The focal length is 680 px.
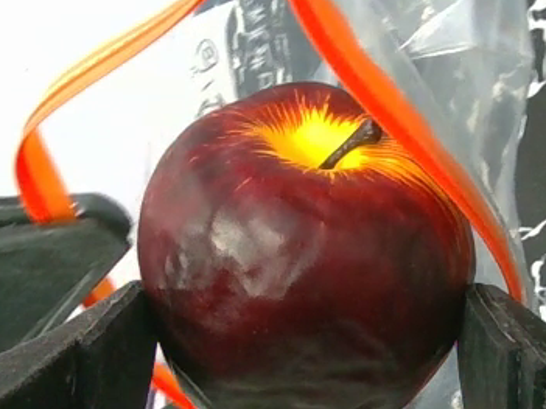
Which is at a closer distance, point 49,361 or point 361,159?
point 49,361

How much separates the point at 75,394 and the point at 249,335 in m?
0.037

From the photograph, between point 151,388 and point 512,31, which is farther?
point 512,31

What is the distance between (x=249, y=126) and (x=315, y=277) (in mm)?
36

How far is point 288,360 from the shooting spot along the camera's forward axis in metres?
0.119

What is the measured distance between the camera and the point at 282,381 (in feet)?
0.401

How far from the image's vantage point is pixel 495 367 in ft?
0.296

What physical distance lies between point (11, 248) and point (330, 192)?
0.101 metres

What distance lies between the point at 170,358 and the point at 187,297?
0.012 m

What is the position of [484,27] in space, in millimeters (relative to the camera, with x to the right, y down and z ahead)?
(107, -89, 331)

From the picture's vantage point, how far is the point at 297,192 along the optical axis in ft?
0.384

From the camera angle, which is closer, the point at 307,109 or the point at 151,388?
the point at 151,388

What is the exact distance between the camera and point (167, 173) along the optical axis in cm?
13.1

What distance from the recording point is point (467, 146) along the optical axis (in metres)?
0.342

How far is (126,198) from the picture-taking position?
687 millimetres

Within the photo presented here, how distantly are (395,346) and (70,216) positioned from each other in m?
0.100

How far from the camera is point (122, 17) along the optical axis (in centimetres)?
63.2

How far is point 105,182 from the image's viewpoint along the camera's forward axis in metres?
0.671

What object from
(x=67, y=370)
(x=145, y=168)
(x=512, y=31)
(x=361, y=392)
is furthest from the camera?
(x=145, y=168)

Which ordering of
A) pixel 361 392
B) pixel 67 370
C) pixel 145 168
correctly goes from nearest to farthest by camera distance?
1. pixel 67 370
2. pixel 361 392
3. pixel 145 168

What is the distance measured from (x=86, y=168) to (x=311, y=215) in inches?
22.54

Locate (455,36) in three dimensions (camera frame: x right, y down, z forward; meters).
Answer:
(0.095, -0.087, 0.345)

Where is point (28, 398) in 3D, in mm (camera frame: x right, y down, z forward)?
(-30, 24, 87)
